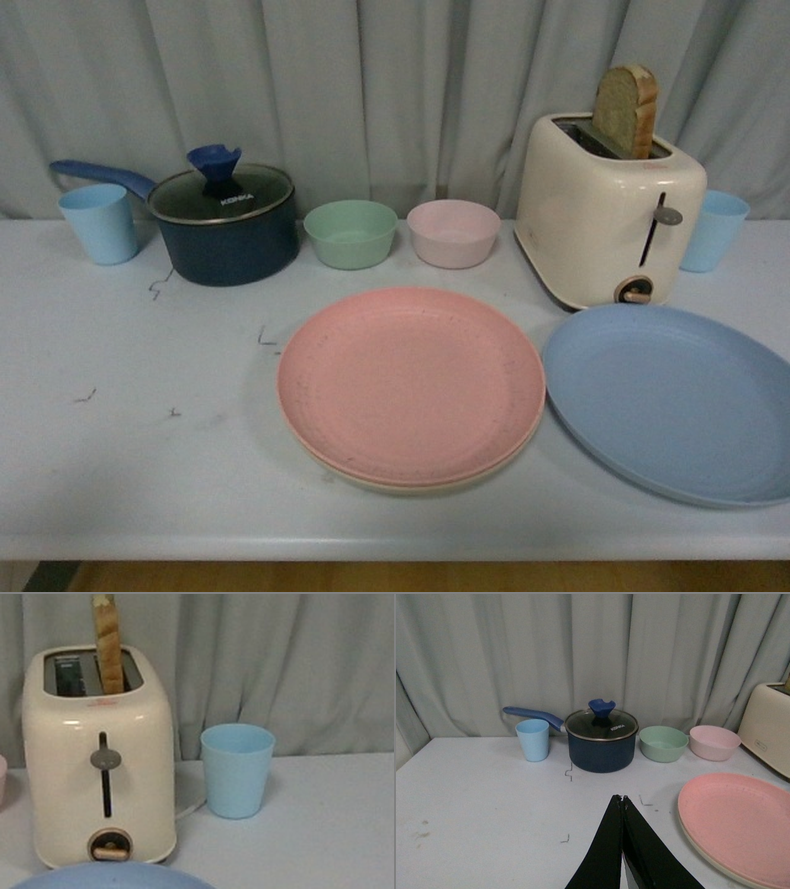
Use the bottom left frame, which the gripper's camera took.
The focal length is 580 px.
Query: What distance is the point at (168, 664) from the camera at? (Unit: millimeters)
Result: 646 millimeters.
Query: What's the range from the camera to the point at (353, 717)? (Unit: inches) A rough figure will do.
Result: The depth is 29 inches.
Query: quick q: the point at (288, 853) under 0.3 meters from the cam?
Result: No
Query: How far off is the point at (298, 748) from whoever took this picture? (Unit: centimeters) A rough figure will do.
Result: About 76 centimeters.
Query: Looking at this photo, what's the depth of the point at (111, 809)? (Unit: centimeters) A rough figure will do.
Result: Maybe 49 centimeters.
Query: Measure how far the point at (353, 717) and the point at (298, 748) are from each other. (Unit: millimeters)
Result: Just about 75 millimeters.
